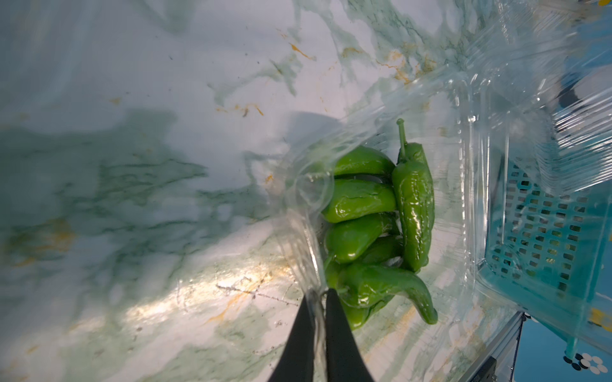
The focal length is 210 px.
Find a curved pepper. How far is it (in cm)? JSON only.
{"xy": [360, 198], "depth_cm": 12.8}
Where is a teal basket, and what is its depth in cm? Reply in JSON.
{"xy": [549, 232], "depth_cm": 26.8}
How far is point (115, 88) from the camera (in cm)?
8.4
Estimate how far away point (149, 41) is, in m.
0.088
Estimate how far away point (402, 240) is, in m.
0.150
